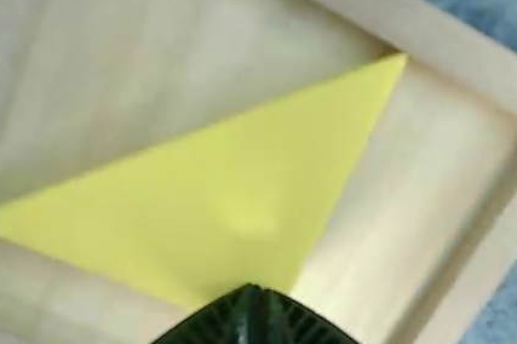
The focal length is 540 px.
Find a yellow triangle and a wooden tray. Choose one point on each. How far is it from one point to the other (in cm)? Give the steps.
Yellow triangle: pixel (212, 200), depth ≈ 11.6 cm
Wooden tray: pixel (495, 212), depth ≈ 12.0 cm
Difference across the image ≈ 6.2 cm
Depth difference = 12.0 − 11.6 = 0.4 cm
Distance = √(difference across the image² + depth difference²) = √(6.2² + 0.4²) = 6.2 cm
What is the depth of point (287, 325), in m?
0.11
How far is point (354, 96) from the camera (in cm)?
11.0
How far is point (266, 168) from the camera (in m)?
0.12
